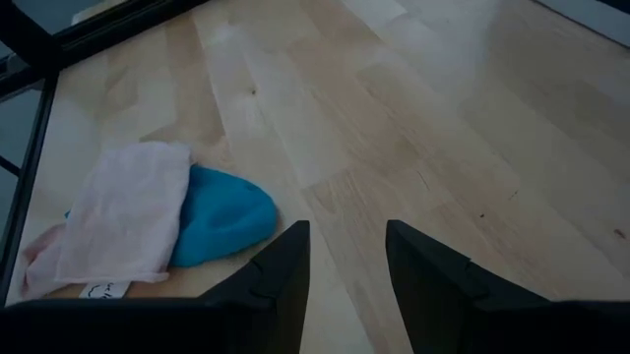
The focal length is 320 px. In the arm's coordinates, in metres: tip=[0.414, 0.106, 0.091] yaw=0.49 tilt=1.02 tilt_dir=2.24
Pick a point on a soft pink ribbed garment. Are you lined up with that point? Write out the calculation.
Soft pink ribbed garment: at (124, 216)
Spot straight below the gripper: (382, 309)
Offset right in the picture: about -0.176 m
Offset up in the picture: about 0.067 m
Picture right, in the arm's axes = (cos(yaw), sin(yaw)) = (cos(0.49), sin(0.49)) = (0.882, 0.471)
Picture up, in the arm's axes = (-sin(yaw), cos(yaw)) = (-0.471, 0.882)
Move = offset right * picture right + offset up * picture up = -0.176 * (0.882, 0.471) + 0.067 * (-0.471, 0.882) = (-0.187, -0.024) m
Target = tip + move = (0.414, 0.106) + (-0.187, -0.024) = (0.227, 0.082) m
Distance to move = sqrt((-0.187)^2 + (-0.024)^2) = 0.189 m
Lined up (within 0.02 m)? 0.189 >= 0.02, so no
